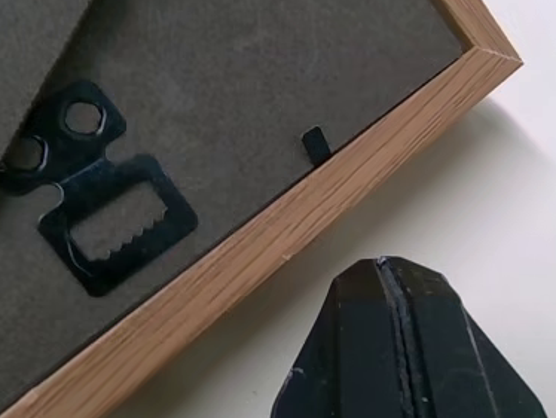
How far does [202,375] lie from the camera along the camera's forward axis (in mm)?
121

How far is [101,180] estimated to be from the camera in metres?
0.106

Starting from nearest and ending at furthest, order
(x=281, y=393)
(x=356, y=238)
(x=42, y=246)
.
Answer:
(x=281, y=393) < (x=42, y=246) < (x=356, y=238)

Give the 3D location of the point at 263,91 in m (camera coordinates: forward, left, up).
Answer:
(0.119, 0.003, 0.024)

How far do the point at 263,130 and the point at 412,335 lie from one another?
2.38 inches

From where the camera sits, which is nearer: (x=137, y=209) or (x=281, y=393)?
(x=281, y=393)

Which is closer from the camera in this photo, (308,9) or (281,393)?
(281,393)

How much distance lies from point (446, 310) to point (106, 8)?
0.085 m

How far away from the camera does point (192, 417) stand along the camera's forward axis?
0.379ft

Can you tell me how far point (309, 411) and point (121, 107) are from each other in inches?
2.73

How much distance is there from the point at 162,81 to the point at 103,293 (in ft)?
0.137

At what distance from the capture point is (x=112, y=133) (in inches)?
4.27

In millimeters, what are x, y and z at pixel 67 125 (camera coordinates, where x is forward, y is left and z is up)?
(106, 37, 15)

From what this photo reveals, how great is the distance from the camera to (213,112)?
0.115 m

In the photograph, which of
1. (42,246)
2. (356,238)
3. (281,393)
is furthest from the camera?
(356,238)

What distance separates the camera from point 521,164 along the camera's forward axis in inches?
5.79

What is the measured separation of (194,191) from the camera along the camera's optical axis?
110 mm

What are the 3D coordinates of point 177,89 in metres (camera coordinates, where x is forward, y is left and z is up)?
(0.115, 0.019, 0.023)

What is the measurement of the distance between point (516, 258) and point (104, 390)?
0.312 feet

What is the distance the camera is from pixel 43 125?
0.344 feet

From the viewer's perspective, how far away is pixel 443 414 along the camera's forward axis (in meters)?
0.059

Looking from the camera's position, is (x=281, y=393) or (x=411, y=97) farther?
(x=411, y=97)

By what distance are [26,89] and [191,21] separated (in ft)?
0.113
